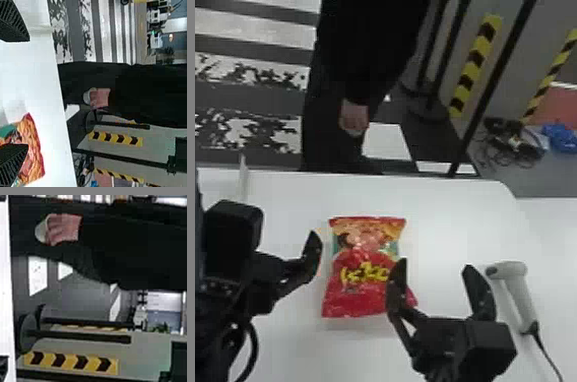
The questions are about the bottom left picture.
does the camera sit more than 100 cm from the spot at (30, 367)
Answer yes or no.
yes
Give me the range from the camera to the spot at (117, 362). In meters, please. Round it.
2.38 m
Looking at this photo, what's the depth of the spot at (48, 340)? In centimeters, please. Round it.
268 cm
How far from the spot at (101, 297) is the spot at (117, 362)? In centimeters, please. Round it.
361 cm
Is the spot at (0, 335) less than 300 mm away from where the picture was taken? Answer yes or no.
no
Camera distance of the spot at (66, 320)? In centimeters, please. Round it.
281 cm
